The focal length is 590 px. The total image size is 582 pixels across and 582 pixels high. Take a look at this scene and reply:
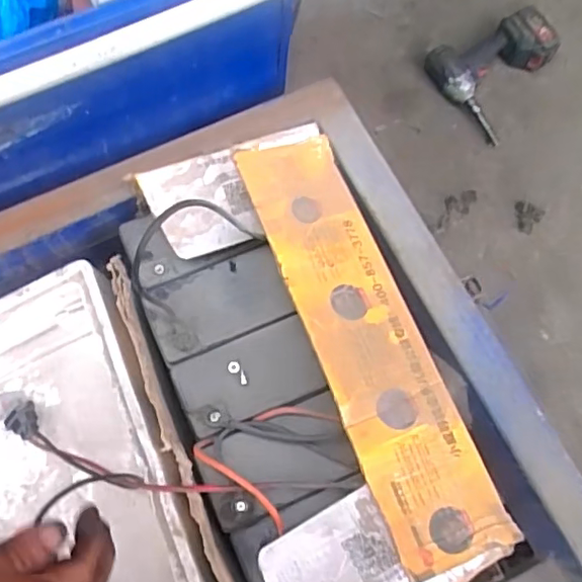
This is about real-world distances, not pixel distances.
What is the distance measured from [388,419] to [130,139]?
0.378m

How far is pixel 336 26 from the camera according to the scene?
4.361ft

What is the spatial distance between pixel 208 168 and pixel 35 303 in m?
0.217

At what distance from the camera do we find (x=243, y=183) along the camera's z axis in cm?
53.8

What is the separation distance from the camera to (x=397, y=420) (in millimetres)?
469

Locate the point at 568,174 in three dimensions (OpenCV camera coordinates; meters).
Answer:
(0.552, -0.231, 1.250)

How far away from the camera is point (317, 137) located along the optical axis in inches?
22.50

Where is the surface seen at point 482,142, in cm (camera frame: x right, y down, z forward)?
(38.8, -30.4, 126.7)

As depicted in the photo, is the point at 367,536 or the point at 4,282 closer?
the point at 367,536

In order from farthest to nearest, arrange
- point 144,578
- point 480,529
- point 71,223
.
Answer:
point 71,223
point 144,578
point 480,529

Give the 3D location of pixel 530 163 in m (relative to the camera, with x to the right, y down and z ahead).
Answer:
(0.485, -0.258, 1.267)

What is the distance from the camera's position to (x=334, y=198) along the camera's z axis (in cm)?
54.7

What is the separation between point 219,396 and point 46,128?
0.291 m

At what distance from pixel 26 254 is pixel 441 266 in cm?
39.7

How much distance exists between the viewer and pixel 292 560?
1.435 feet

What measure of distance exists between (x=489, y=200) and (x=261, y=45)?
78.8 cm

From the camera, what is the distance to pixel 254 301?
0.549m

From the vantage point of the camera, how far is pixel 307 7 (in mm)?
1454

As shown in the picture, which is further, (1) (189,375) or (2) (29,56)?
(1) (189,375)

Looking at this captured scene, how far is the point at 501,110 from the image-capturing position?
129.6cm

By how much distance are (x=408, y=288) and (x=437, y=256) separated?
44 millimetres

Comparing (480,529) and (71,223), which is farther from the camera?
(71,223)

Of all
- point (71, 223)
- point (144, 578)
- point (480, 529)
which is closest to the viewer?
point (480, 529)
